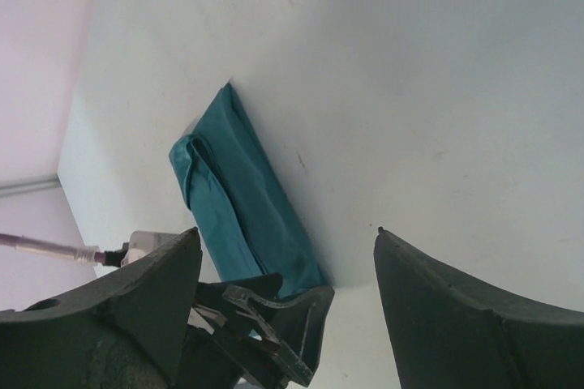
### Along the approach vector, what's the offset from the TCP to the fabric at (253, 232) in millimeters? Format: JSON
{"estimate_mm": 127}

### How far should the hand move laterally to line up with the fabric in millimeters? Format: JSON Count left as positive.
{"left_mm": 39}

